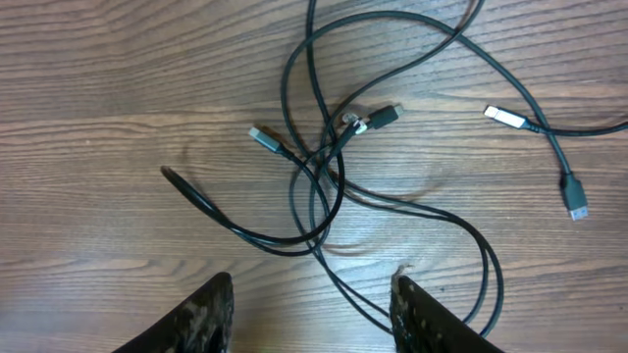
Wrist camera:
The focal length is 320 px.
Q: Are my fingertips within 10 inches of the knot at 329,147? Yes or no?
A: yes
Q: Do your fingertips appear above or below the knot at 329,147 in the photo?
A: below
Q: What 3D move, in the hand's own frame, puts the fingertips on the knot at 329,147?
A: right: 0.5 inches / down: 1.1 inches / forward: 7.6 inches
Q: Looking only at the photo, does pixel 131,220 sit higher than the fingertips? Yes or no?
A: yes
